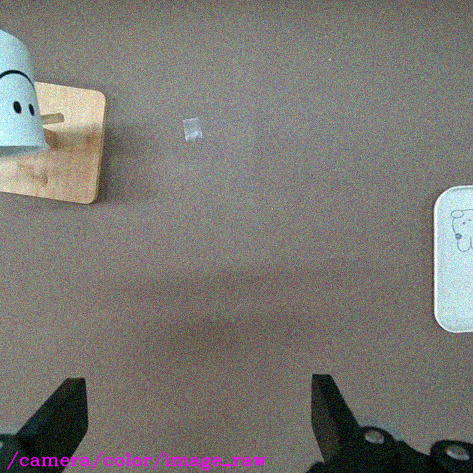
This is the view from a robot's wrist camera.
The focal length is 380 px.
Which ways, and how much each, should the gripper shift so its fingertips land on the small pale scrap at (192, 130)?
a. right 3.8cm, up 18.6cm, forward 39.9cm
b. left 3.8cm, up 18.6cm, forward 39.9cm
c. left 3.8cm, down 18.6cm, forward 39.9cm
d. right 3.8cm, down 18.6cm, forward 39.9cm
b
